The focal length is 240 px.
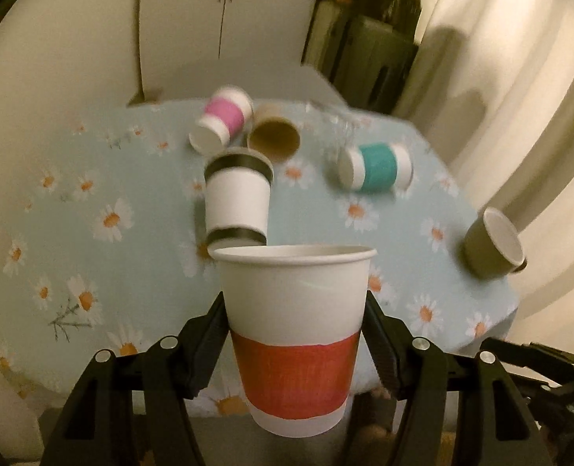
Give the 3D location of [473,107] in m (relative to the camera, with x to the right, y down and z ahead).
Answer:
(0.737, -0.511, 0.662)

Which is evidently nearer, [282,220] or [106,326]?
[106,326]

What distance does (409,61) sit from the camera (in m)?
0.819

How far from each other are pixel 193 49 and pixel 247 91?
3.143 ft

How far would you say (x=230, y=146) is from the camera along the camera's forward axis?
339mm

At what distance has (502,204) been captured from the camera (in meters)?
0.576

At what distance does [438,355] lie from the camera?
63 mm

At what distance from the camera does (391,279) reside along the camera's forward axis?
0.252m

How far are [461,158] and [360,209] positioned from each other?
0.840 metres

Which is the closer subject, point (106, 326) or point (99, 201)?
point (106, 326)

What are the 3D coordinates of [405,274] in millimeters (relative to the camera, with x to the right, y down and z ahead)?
(139, 49, 258)

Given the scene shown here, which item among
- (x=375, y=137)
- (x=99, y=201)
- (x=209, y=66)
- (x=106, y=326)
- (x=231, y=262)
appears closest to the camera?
(x=231, y=262)

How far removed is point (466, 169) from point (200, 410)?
107.9 cm

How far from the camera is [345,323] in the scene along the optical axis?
0.270ft

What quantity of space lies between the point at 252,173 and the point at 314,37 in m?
1.362

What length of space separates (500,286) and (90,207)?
60.8cm

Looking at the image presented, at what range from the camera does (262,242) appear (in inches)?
8.07

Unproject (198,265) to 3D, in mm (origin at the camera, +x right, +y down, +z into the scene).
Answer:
(-87, 31, 226)

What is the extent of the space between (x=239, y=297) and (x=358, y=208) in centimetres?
25.5

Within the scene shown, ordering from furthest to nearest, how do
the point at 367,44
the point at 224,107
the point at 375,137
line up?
1. the point at 367,44
2. the point at 375,137
3. the point at 224,107

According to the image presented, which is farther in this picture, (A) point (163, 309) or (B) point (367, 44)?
(B) point (367, 44)

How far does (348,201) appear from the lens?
1.022 ft

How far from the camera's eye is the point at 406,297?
241 mm
